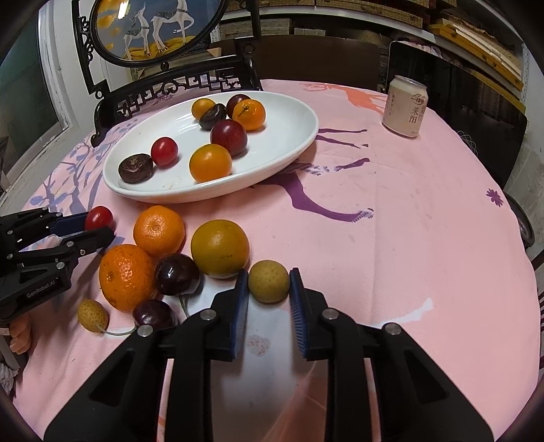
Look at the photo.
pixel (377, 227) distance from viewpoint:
15 cm
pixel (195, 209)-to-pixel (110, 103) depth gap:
15 cm
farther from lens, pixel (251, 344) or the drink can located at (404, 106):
the drink can located at (404, 106)
